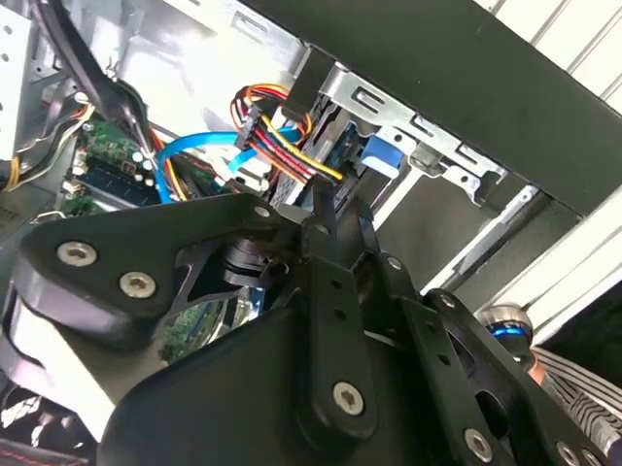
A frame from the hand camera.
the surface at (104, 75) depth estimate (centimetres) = 18.2
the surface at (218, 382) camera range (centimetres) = 6.3
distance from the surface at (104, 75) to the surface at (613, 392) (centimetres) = 84.2
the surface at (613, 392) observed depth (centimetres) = 64.4
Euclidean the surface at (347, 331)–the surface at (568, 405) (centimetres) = 83.3
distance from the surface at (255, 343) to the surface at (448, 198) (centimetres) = 19.9
